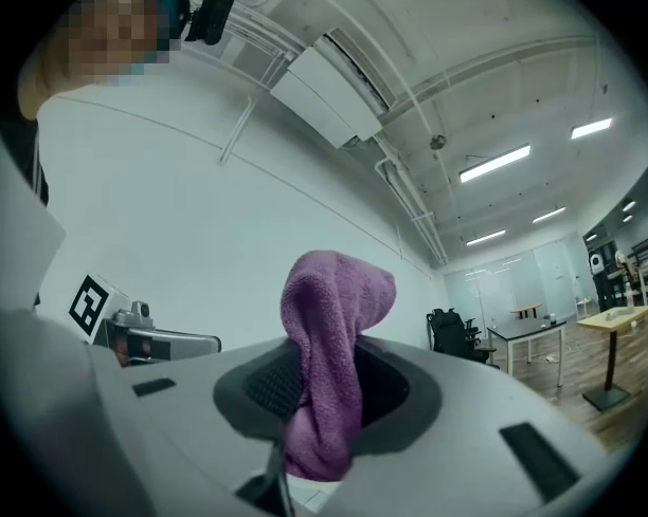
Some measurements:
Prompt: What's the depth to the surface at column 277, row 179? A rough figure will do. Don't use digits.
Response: one hundred four centimetres

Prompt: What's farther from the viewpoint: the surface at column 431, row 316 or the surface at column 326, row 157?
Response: the surface at column 431, row 316

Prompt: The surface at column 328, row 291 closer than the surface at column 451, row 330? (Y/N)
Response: Y

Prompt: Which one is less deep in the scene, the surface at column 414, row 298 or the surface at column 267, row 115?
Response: the surface at column 267, row 115

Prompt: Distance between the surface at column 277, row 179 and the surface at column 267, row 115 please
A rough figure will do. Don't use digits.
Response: eighty-two centimetres

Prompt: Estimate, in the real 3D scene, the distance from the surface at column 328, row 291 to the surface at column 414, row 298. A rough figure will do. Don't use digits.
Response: two hundred ninety centimetres

